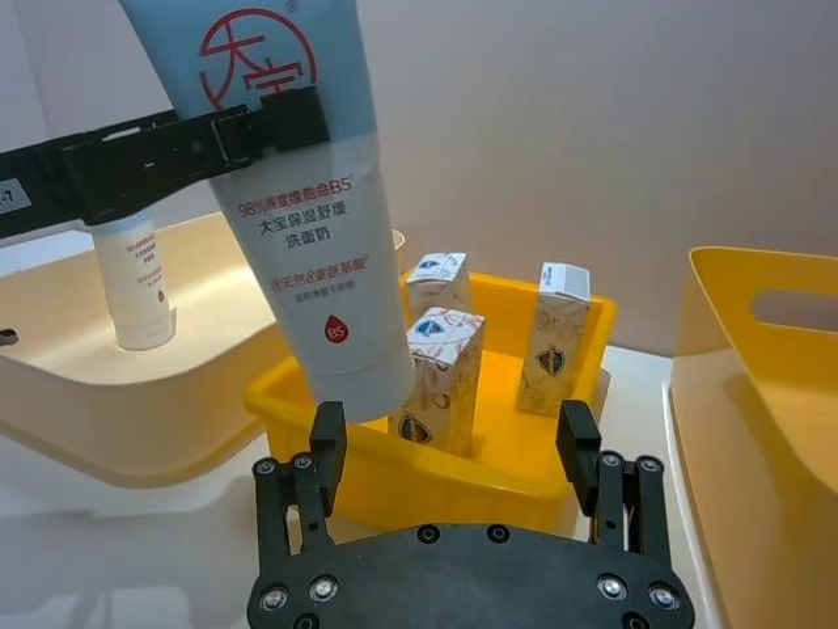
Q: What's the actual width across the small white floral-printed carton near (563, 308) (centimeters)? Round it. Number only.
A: 3
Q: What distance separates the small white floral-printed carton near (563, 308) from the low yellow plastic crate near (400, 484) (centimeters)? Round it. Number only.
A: 16
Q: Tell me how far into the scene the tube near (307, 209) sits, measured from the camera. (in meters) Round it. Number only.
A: 0.18
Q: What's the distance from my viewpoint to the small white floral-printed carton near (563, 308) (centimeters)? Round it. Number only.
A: 34
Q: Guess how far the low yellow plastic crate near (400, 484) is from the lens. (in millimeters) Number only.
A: 258
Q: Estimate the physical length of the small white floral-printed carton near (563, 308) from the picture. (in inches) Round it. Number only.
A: 4
